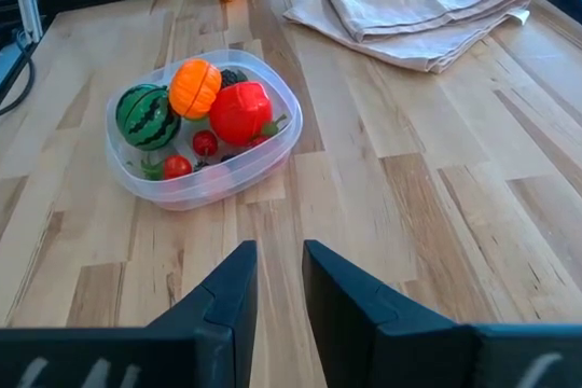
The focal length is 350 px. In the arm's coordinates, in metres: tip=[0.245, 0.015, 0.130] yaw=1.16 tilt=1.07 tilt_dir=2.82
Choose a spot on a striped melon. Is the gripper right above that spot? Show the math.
Striped melon: at (148, 120)
Going straight down, the gripper lands at: (303, 370)
Error right in the picture: about -0.114 m
Error up in the picture: about 0.187 m
Picture right, in the arm's axes = (cos(yaw), sin(yaw)) = (cos(1.16), sin(1.16)) = (0.399, 0.917)
Picture up, in the arm's axes = (-sin(yaw), cos(yaw)) = (-0.917, 0.399)
Move = error right * picture right + error up * picture up = -0.114 * (0.399, 0.917) + 0.187 * (-0.917, 0.399) = (-0.217, -0.030) m
New position = tip + move = (0.245, 0.015) + (-0.217, -0.030) = (0.028, -0.015) m
Distance to move = sqrt((-0.217)^2 + (-0.030)^2) = 0.219 m
Lined up (within 0.02 m)? 0.219 >= 0.02, so no
